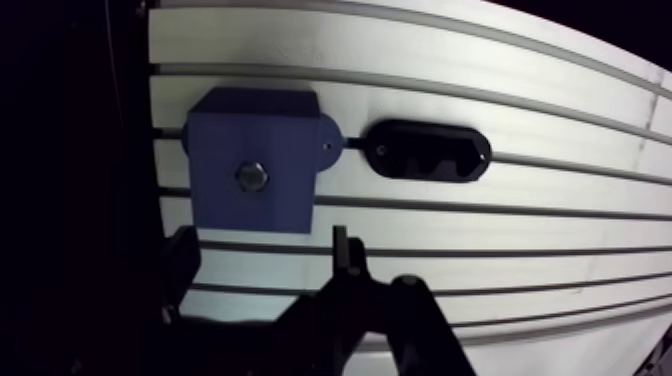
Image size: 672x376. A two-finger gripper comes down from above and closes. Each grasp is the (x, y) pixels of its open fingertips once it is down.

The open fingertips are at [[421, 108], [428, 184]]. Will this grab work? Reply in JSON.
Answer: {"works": true}

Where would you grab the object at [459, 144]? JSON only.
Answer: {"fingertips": [[430, 193], [438, 101]]}

